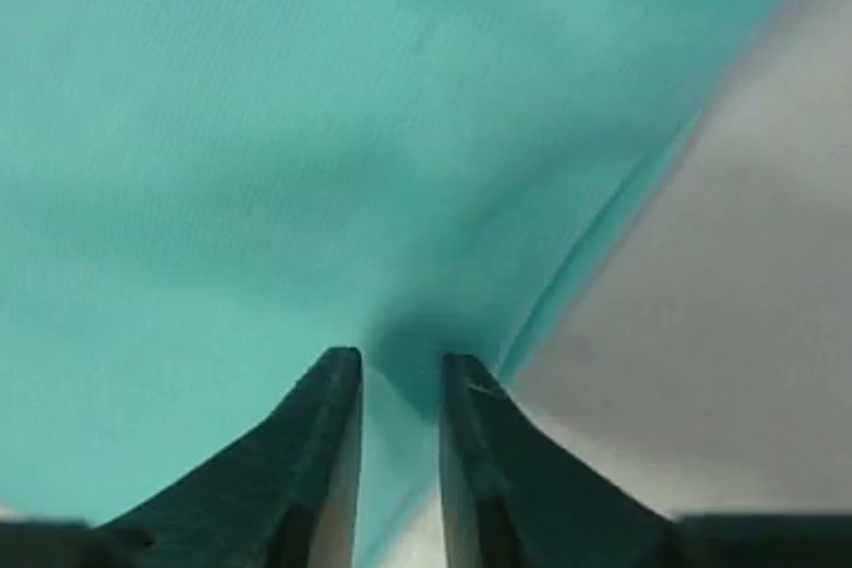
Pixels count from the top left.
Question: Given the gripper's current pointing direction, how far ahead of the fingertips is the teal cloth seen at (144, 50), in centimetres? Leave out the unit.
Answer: 4.0

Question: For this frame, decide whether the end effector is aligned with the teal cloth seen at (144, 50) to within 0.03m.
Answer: Nope

